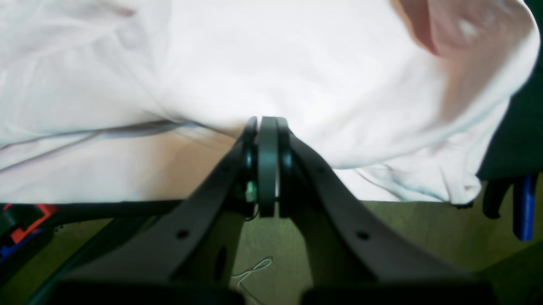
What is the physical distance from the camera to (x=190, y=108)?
0.146 metres

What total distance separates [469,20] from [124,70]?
0.700 feet

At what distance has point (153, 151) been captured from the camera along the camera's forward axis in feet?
0.530

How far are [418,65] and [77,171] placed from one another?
24.4cm

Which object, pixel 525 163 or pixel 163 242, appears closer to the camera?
pixel 163 242

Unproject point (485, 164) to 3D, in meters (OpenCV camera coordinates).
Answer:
(0.166, 0.009, 0.178)

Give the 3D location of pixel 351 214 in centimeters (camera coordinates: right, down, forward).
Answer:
(2.2, 1.7, 6.5)

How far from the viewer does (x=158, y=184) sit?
0.168 metres

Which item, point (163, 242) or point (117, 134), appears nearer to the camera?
point (163, 242)

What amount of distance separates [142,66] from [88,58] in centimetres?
3.4

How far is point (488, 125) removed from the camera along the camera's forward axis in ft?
0.499

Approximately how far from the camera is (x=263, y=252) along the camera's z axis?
1048 mm

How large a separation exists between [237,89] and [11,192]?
17.4cm

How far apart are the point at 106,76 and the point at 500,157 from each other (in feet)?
0.933

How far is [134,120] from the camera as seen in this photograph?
5.88 inches

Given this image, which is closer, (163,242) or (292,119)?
(163,242)

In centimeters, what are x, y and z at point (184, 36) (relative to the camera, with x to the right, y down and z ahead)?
(-5.4, -7.2, 14.2)

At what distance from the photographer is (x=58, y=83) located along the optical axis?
14.1 centimetres

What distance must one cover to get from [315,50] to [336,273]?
13.1cm

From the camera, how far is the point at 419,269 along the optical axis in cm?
5.0

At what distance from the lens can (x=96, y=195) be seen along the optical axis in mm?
166
